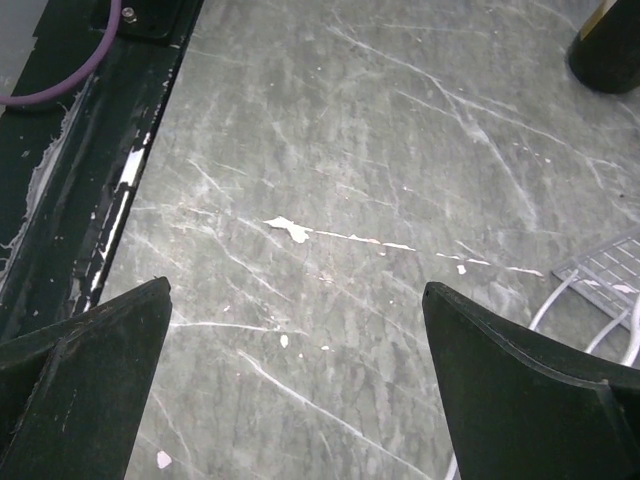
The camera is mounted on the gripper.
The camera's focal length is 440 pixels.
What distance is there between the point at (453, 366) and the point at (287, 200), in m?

Roughly 0.237 m in a straight line.

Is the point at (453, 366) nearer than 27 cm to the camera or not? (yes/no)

Yes.

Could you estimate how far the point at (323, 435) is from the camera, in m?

The depth is 0.285 m.

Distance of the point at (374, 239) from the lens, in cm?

Around 33.2 cm.

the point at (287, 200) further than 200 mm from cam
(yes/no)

Yes.

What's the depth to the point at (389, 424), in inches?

It's 11.4 in away.

